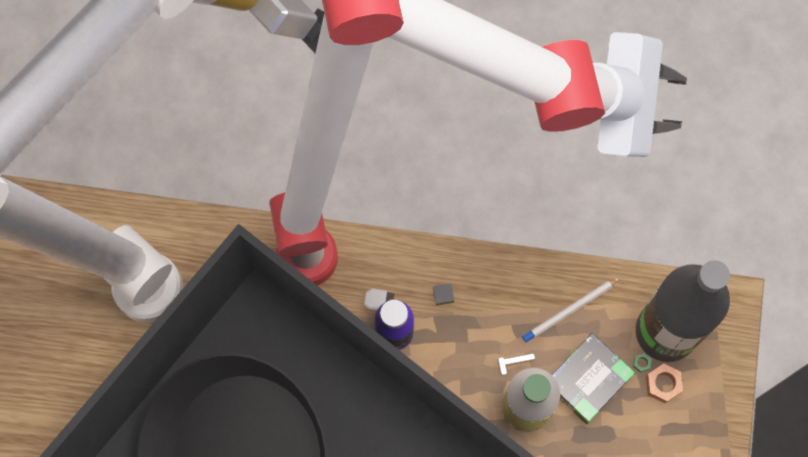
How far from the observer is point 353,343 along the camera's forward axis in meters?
1.819

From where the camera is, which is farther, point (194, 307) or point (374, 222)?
point (374, 222)

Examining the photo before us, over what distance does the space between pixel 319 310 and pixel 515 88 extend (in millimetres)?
600

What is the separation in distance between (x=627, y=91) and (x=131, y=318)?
29.56 inches

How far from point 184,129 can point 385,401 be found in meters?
1.162

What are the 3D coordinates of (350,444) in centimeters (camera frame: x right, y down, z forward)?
(-6.3, 25.3, 182.3)

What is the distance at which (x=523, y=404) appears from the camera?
1.711 m

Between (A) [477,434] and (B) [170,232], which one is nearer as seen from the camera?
(A) [477,434]

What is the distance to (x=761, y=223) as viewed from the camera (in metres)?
2.813

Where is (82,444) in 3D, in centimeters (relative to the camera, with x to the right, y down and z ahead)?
(-35.8, 24.1, 173.2)

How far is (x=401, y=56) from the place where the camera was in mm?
2896

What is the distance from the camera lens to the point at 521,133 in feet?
9.374

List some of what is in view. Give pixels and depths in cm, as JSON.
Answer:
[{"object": "box", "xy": [591, 378], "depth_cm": 181.6}]

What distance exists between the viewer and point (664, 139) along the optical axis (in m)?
2.854

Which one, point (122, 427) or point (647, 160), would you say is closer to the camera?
point (122, 427)

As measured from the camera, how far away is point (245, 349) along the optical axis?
6.073ft

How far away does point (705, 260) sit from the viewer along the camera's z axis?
279.6cm

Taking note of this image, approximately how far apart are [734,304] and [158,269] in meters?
0.686
